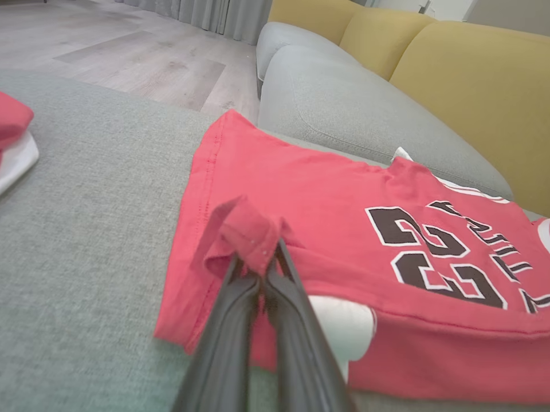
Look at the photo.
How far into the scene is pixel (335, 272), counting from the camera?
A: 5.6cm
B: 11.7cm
B

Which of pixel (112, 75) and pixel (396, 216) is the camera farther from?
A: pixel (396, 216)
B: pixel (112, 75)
B

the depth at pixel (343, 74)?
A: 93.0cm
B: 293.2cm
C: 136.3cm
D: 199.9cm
A

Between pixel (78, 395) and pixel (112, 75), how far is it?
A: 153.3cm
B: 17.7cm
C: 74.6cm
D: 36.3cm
A

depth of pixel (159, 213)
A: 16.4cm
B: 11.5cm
A

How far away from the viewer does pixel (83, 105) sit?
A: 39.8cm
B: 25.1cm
B

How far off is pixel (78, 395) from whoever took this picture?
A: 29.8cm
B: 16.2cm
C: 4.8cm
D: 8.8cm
D

